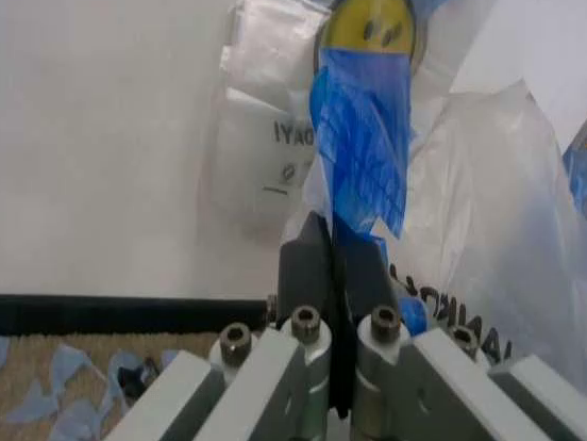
nearest pick (the spot at (x=18, y=81), the spot at (x=442, y=19)): The spot at (x=18, y=81).
distance from the spot at (x=368, y=18) to the spot at (x=59, y=341): 476 mm.
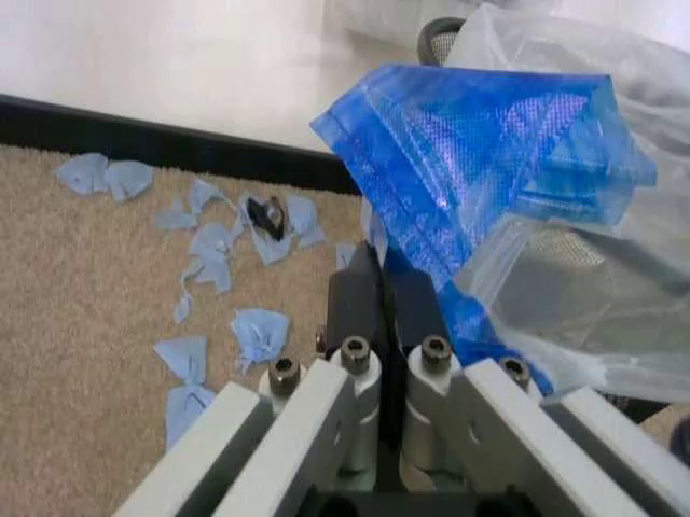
nearest pick (the spot at (x=250, y=207), the spot at (x=37, y=377)): The spot at (x=37, y=377).
distance from the spot at (x=46, y=311) to the spot at (x=250, y=207): 228 mm.
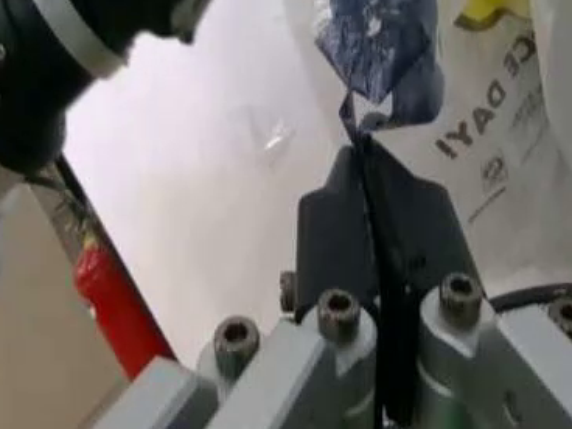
nearest pick (the spot at (x=67, y=94), the spot at (x=468, y=384)): The spot at (x=468, y=384).
distance from the spot at (x=67, y=94) to the spot at (x=143, y=316): 789 mm.
